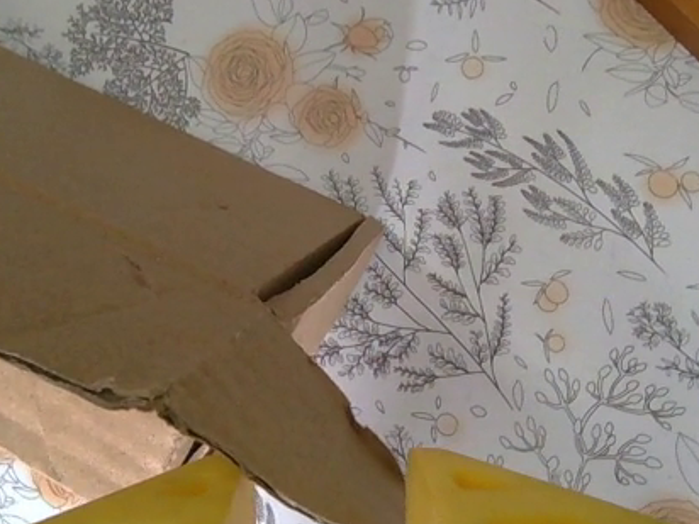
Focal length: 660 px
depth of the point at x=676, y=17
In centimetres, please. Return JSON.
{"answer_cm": 25.5}
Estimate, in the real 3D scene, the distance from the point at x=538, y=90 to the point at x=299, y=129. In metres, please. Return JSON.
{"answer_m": 0.102}
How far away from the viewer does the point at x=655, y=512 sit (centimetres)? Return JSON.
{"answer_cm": 26.4}
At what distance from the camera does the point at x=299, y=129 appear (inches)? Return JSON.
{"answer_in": 11.3}
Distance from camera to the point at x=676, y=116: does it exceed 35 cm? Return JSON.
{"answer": false}
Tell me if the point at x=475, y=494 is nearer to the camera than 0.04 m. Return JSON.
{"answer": false}
